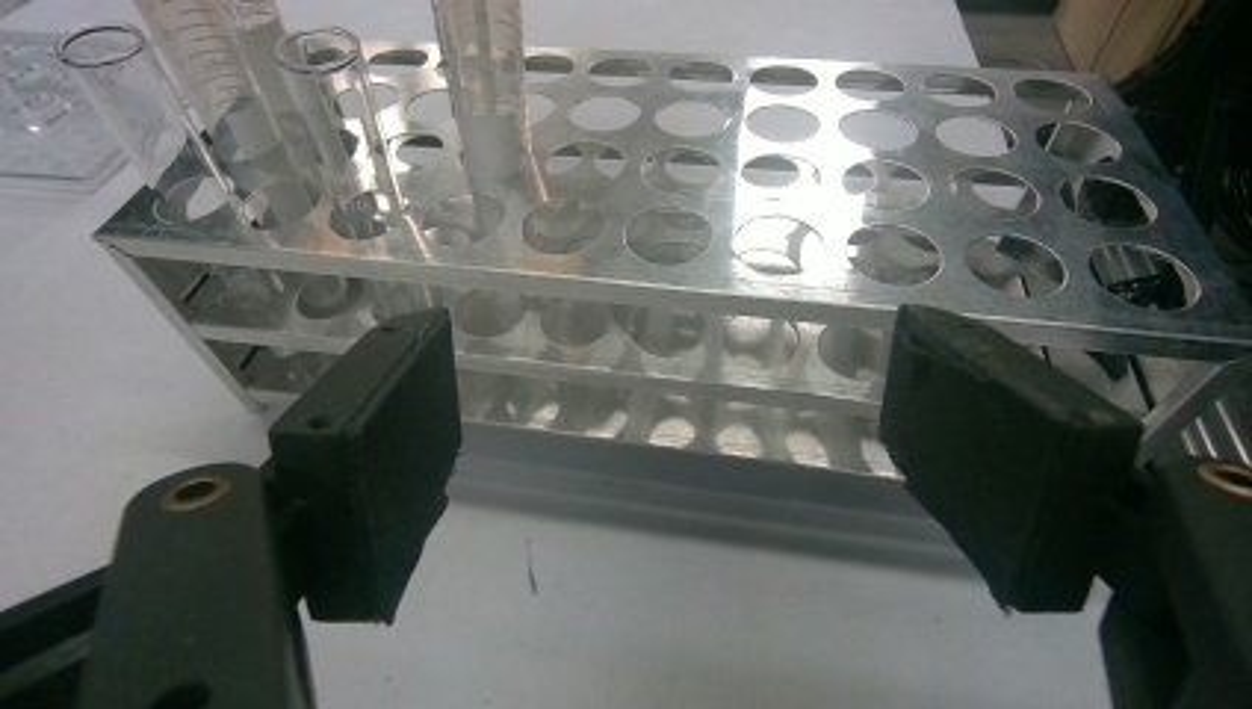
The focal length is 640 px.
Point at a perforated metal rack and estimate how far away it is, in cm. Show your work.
Position in the image: (757, 199)
Edges: (105, 227), (1234, 287)
Size in pixels = sqrt((1234 - 105)^2 + (287 - 227)^2) = 1131 px
Real size: about 24.3 cm
Distance from the camera = focal length * real size / size in pixels = 640 * 24.3 / 1131 = 13.8 cm
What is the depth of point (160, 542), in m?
0.06
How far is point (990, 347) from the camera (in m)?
0.09
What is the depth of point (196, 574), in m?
0.06
